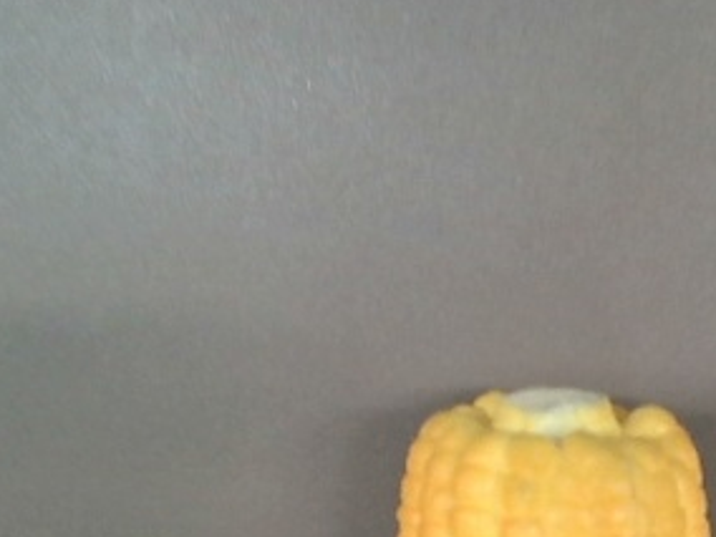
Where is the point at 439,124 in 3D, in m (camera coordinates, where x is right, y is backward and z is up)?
(0.015, -0.182, 0.026)

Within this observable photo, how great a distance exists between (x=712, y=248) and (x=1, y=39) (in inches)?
5.43

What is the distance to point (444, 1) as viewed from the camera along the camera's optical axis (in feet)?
0.59

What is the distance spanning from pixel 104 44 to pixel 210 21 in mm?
21

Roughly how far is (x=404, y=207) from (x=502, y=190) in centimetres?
1.8

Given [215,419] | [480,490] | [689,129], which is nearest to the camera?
[480,490]

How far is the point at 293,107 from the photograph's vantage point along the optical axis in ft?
0.61

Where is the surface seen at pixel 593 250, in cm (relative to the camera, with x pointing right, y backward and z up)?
(4.3, -17.6, 0.3)

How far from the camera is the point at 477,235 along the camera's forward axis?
0.18m

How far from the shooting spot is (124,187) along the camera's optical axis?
19.5cm

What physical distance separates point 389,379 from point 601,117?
0.06 meters

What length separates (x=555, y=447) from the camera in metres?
0.14

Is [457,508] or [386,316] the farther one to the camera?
[386,316]

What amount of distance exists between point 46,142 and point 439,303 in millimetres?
81

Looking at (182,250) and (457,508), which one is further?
(182,250)

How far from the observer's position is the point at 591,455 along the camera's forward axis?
14.0 cm

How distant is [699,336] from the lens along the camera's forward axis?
0.563 ft

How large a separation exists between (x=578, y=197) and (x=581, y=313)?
2.1 cm

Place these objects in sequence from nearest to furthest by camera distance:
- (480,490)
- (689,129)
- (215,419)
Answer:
(480,490)
(689,129)
(215,419)

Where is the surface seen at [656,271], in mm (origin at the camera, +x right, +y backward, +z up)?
(54, -173, 0)

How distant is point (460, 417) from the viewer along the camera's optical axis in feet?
0.51

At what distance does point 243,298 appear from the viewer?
0.625 feet
